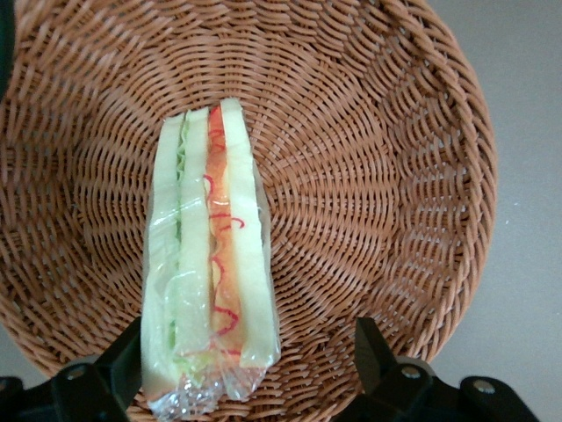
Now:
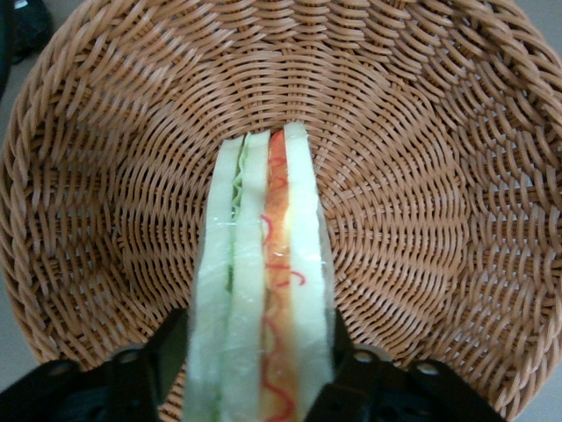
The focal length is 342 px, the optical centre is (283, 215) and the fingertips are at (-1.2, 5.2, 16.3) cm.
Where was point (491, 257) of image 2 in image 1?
[417, 216]
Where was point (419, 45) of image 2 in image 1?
[337, 24]
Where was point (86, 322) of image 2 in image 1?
[49, 290]
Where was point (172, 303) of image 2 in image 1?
[131, 273]
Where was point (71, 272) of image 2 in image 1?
[33, 245]
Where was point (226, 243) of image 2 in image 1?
[172, 200]
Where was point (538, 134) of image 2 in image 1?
[441, 99]
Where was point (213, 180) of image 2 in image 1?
[158, 151]
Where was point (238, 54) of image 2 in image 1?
[179, 40]
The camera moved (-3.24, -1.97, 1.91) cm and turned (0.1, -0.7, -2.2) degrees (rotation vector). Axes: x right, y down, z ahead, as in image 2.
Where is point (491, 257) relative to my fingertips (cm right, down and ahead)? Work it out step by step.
Same point in image 1: (417, 216)
Lens distortion: small
Corrected for the turn = (417, 216) rotated by (-0.1, 0.7, 2.2) degrees = (422, 222)
Shift in x = 422 - 491 = -69 px
Pixels from centre = 422 - 283 = 139 px
Depth = (focal length * move right - pixels from centre * move ahead) / shift = (342 * (-3.24) - 139 * 1.91) / (-69) = (-1108.08 - 265.49) / (-69) = -1373.57 / (-69) = 19.9 cm
Right of the camera = (x - centre x) * depth / focal length = (491 - 283) * 19.9 / 342 = 12.1 cm
Down from the camera = (y - centre y) * depth / focal length = (257 - 215) * 19.9 / 342 = 2.4 cm
Offset = (right, down, depth) - fingertips = (12.1, 2.4, 19.9) - (-1.2, 5.2, 16.3) = (13.3, -2.8, 3.6) cm
Would the fingertips close on that exact spot? no
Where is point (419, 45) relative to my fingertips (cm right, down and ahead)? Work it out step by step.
Same point in image 1: (337, 24)
Lens distortion: small
Corrected for the turn = (337, 24) rotated by (-0.1, 0.7, 2.2) degrees = (349, 27)
Shift in x = 349 - 419 = -70 px
Pixels from centre = 349 - 283 = 66 px
Depth = (focal length * move right - pixels from centre * move ahead) / shift = (342 * (-3.24) - 66 * 1.91) / (-70) = (-1108.08 - 126.06) / (-70) = -1234.14 / (-70) = 17.6 cm
Right of the camera = (x - centre x) * depth / focal length = (419 - 283) * 17.6 / 342 = 7.0 cm
Down from the camera = (y - centre y) * depth / focal length = (45 - 215) * 17.6 / 342 = -8.7 cm
Offset = (right, down, depth) - fingertips = (7.0, -8.7, 17.6) - (-1.2, 5.2, 16.3) = (8.2, -13.9, 1.3) cm
Would the fingertips close on that exact spot? no
